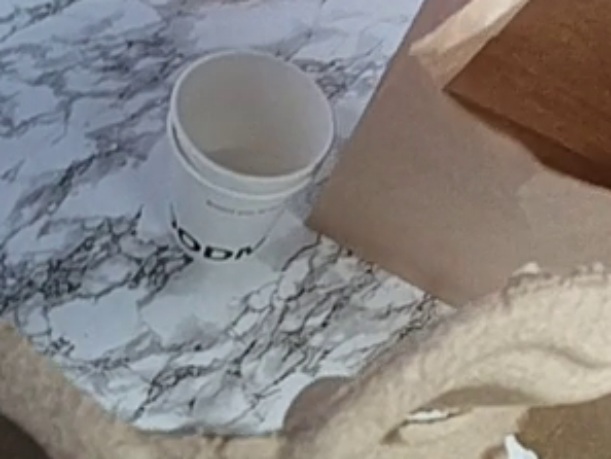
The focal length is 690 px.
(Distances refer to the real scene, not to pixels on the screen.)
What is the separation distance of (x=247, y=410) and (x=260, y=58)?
0.208m

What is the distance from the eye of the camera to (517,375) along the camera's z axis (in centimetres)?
8.7

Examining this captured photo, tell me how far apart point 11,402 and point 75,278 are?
372mm

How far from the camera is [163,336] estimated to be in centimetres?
42.1

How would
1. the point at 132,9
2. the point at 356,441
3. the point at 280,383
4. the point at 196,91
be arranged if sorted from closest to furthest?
the point at 356,441, the point at 196,91, the point at 280,383, the point at 132,9

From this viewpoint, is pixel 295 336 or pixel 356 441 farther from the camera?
pixel 295 336

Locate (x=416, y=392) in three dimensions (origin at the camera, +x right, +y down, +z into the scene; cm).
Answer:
(1.3, 1.8, 7.6)

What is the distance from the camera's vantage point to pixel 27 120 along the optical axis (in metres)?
0.469

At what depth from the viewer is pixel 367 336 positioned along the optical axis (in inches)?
18.10

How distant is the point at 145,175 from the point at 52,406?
1.369ft

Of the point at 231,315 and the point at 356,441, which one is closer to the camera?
the point at 356,441

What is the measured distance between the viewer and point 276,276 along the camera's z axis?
0.464m

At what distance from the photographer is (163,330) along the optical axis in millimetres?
423

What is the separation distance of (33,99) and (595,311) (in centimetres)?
47.0

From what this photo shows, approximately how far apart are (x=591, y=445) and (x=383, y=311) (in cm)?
34.3

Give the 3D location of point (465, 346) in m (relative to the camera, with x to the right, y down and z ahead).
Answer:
(0.019, 0.014, 0.079)

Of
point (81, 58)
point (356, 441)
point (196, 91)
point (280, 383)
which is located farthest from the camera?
point (81, 58)

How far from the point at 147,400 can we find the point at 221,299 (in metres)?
0.083

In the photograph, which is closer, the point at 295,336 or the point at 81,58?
the point at 295,336

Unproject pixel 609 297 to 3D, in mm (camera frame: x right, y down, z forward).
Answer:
(42, 9, 89)

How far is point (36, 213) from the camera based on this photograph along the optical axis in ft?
1.432

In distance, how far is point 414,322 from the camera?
0.475 meters

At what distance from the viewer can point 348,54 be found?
0.587 m
